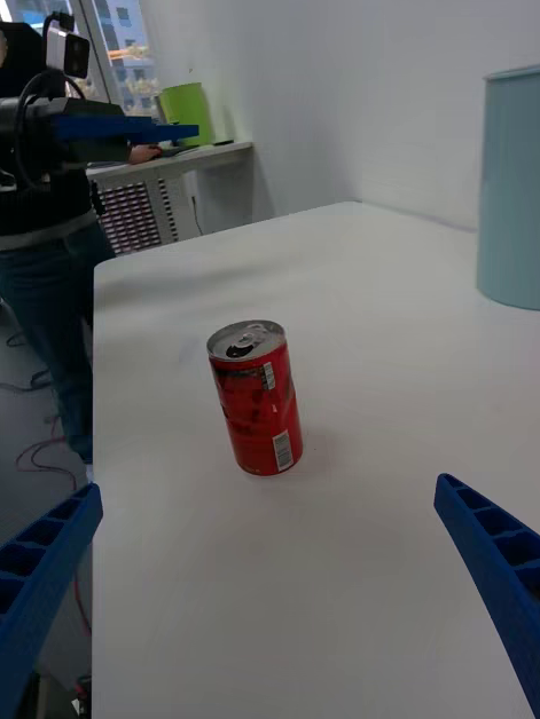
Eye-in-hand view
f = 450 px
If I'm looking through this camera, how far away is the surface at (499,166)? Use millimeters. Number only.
445
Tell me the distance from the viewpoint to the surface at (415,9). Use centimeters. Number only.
69.9
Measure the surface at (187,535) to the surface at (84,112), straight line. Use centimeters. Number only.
45.4
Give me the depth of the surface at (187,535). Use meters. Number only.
0.289
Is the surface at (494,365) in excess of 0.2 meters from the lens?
yes
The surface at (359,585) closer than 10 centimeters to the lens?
no
